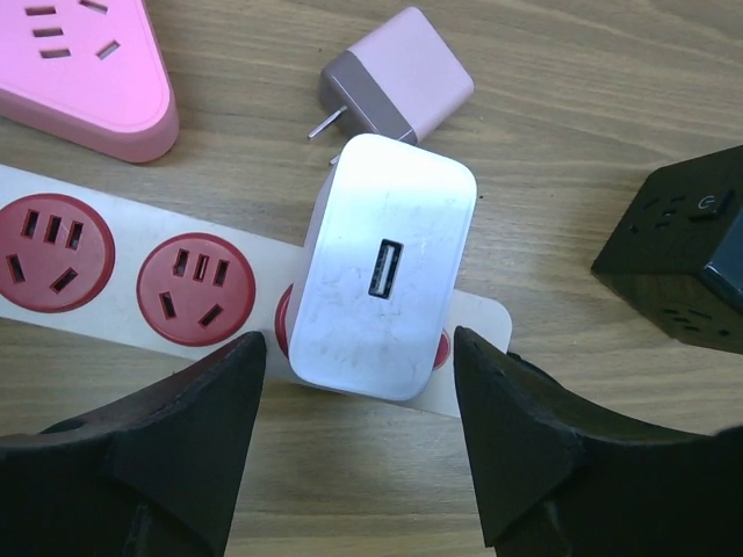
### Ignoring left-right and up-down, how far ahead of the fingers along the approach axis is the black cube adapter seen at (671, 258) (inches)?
About 1.2 inches

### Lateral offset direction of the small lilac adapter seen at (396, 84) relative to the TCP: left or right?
Right

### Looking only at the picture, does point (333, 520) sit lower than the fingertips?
Yes

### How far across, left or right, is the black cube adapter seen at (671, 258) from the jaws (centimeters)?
Right 11.3 centimeters

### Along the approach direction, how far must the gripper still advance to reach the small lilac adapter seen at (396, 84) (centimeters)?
About 7.5 centimeters

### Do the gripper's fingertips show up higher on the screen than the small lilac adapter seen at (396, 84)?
No

